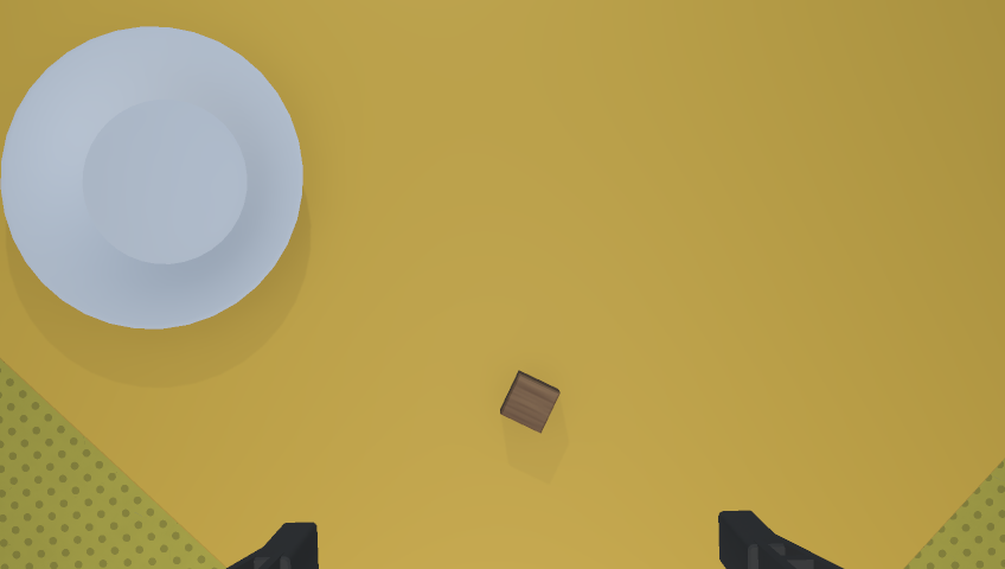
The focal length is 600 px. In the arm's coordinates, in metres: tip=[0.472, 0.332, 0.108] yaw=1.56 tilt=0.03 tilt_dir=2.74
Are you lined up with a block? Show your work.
Block: pixel (530, 401)
Going straight down, the gripper lands at: (509, 401)
Gap right in the image: about 0.012 m
Gap up in the image: about 0.000 m
Image right, in the arm's axes = (cos(yaw), sin(yaw)) = (cos(1.56), sin(1.56)) = (0.011, 1.000)
Image up, in the arm's axes = (-sin(yaw), cos(yaw)) = (-1.000, 0.011)
Move = gap right * image right + gap up * image up = 0.012 * (0.011, 1.000) + 0.000 * (-1.000, 0.011) = (0.000, 0.012) m
New position = tip + move = (0.472, 0.332) + (0.000, 0.012) = (0.472, 0.344) m
Length of the move = sqrt(0.000^2 + 0.012^2) = 0.012 m
Lined up (within 0.02 m)? 0.012 < 0.02, so yes
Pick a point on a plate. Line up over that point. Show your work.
Plate: pixel (152, 178)
Going straight down, the gripper lands at: (509, 401)
Gap right in the image: about -0.212 m
Gap up in the image: about 0.140 m
Image right, in the arm's axes = (cos(yaw), sin(yaw)) = (cos(1.56), sin(1.56)) = (0.011, 1.000)
Image up, in the arm's axes = (-sin(yaw), cos(yaw)) = (-1.000, 0.011)
Move = gap right * image right + gap up * image up = -0.212 * (0.011, 1.000) + 0.140 * (-1.000, 0.011) = (-0.142, -0.210) m
New position = tip + move = (0.472, 0.332) + (-0.142, -0.210) = (0.330, 0.122) m
Length of the move = sqrt((-0.142)^2 + (-0.210)^2) = 0.254 m
Already lined up (within 0.02 m)? 0.254 >= 0.02, so no
